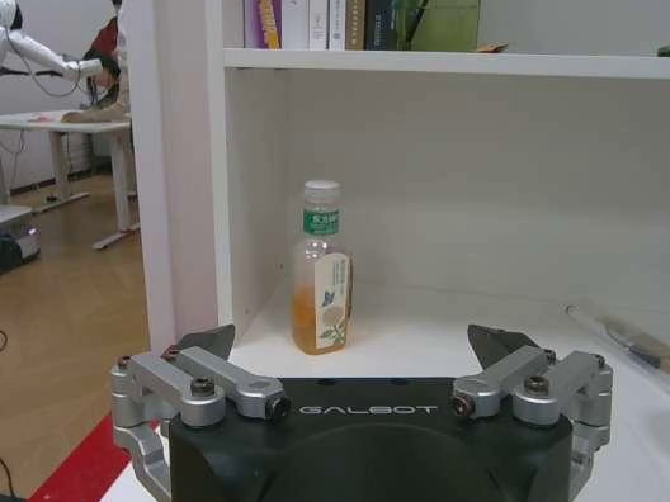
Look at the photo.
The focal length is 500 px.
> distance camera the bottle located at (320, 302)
573 mm.
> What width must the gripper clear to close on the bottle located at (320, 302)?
68 mm.
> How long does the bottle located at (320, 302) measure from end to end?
205 mm.
